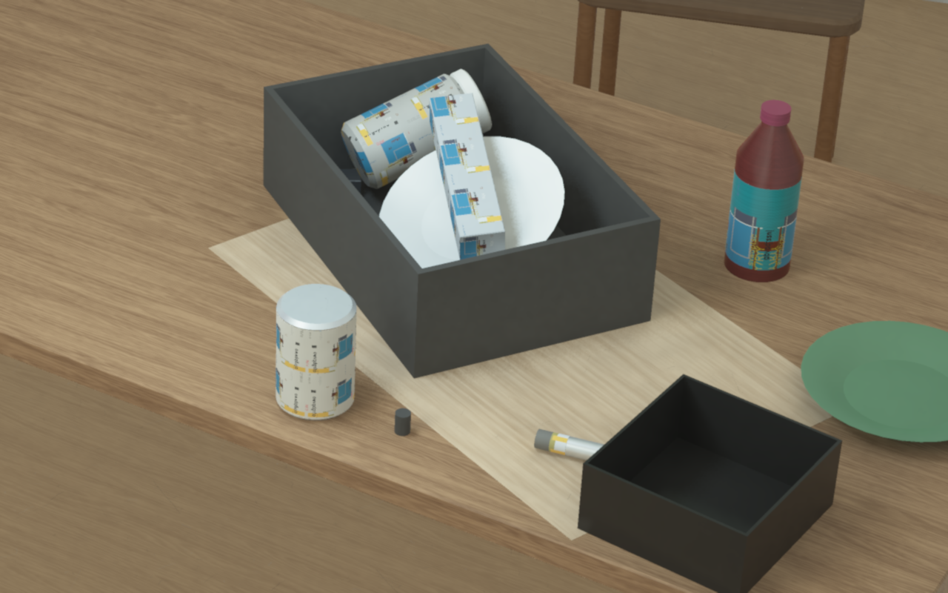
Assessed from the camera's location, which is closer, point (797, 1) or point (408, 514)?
point (408, 514)

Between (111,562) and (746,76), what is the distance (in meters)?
1.708

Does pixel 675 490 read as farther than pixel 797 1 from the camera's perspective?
No

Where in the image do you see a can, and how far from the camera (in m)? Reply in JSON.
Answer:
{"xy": [315, 351], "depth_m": 2.506}

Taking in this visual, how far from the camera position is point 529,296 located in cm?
262.8

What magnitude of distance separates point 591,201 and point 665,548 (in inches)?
19.56

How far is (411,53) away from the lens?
3.154 meters

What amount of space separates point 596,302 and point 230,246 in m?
0.394

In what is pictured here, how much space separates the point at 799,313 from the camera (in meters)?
2.743

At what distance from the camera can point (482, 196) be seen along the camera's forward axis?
105.45 inches

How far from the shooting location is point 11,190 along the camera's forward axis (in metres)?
2.866

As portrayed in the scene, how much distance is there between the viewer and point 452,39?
490.4cm

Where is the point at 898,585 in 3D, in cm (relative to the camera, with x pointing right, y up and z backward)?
(37.2, -25.4, -239.3)

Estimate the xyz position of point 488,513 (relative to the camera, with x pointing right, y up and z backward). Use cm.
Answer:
(1.3, -19.5, -245.1)

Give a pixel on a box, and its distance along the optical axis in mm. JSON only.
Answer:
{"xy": [466, 176], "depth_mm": 2696}

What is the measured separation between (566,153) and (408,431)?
404mm

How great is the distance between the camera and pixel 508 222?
271.1cm

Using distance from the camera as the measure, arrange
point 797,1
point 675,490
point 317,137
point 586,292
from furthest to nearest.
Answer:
point 797,1
point 317,137
point 586,292
point 675,490

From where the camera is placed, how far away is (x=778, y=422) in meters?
2.474
